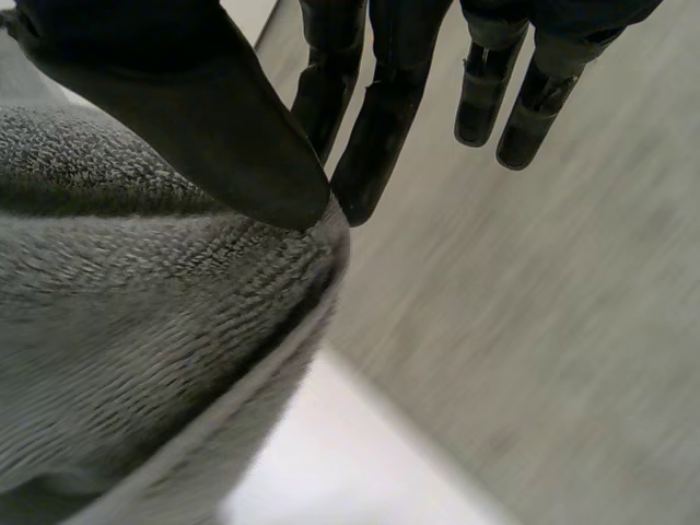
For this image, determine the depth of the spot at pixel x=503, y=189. Estimated at 57.7 centimeters.
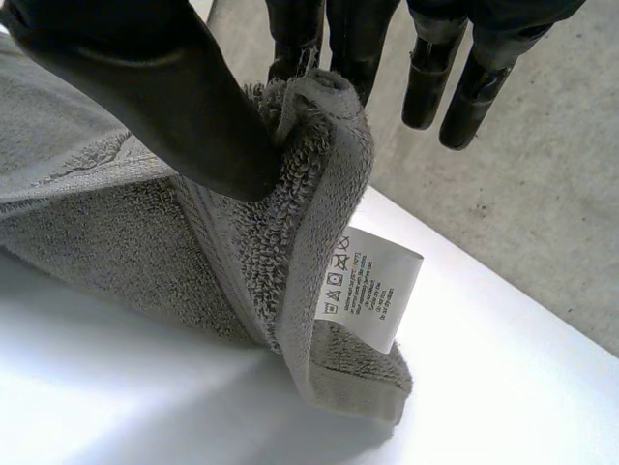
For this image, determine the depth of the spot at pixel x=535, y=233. Estimated at 58.2 centimeters.
